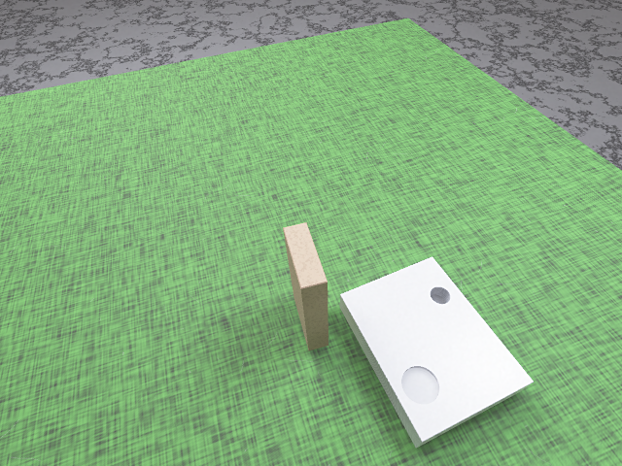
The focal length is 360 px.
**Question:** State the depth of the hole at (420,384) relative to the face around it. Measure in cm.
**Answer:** 0.4 cm

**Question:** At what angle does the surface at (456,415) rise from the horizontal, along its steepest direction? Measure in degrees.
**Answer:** 1 degree

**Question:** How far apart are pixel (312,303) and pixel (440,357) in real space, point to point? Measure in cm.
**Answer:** 14.3 cm

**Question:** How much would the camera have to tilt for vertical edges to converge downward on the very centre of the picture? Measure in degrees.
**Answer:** 40 degrees

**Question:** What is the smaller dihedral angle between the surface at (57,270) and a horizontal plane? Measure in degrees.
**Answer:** 0 degrees

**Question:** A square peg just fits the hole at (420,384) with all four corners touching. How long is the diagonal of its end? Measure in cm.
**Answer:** 3.4 cm

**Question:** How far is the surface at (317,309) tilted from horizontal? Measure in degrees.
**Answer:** 90 degrees

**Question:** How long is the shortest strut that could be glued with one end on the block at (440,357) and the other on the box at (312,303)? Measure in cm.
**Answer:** 2.6 cm

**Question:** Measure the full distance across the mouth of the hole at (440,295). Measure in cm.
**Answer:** 2.2 cm

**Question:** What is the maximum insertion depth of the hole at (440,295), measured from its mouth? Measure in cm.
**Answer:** 1.7 cm

